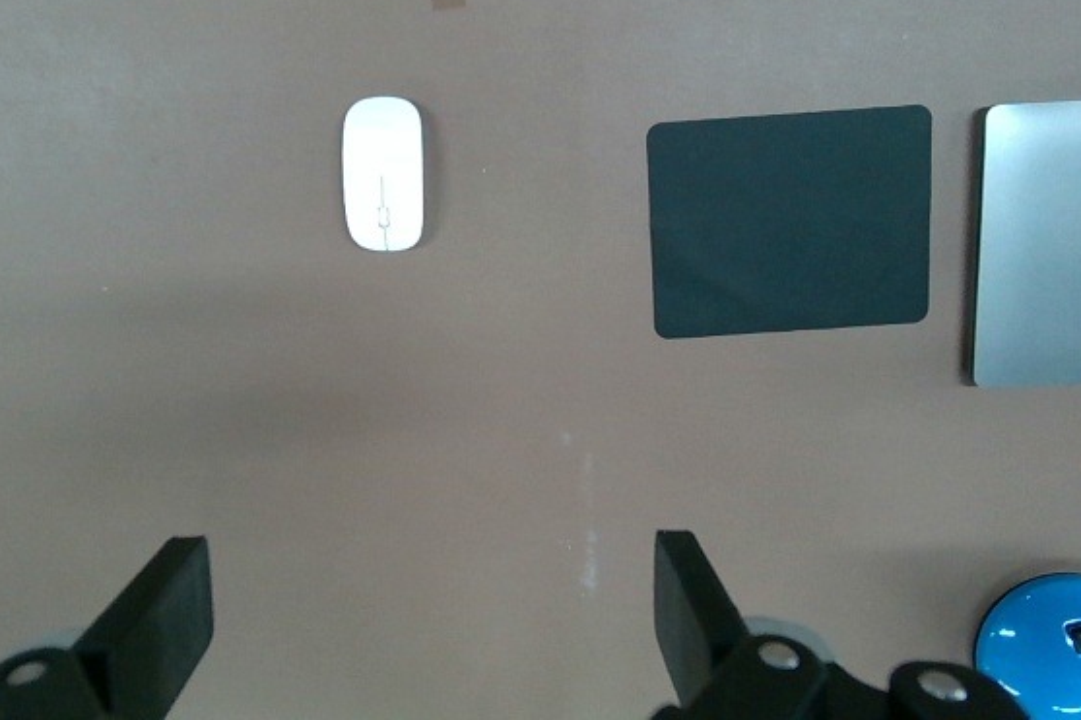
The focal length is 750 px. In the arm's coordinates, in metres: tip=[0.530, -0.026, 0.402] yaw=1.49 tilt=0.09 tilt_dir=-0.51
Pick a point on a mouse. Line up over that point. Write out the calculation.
Mouse: at (385, 171)
Going straight down, the gripper lands at: (490, 252)
Error right in the image ~ -0.075 m
Error up in the image ~ 0.062 m
Image right, in the arm's axes = (cos(yaw), sin(yaw)) = (cos(1.49), sin(1.49)) = (0.081, 0.997)
Image up, in the arm's axes = (-sin(yaw), cos(yaw)) = (-0.997, 0.081)
Move = error right * image right + error up * image up = -0.075 * (0.081, 0.997) + 0.062 * (-0.997, 0.081) = (-0.068, -0.070) m
New position = tip + move = (0.530, -0.026) + (-0.068, -0.070) = (0.462, -0.096) m
Distance to move = sqrt((-0.068)**2 + (-0.070)**2) = 0.098 m
Lined up before moving (within 0.02 m)? 0.098 >= 0.02, so no
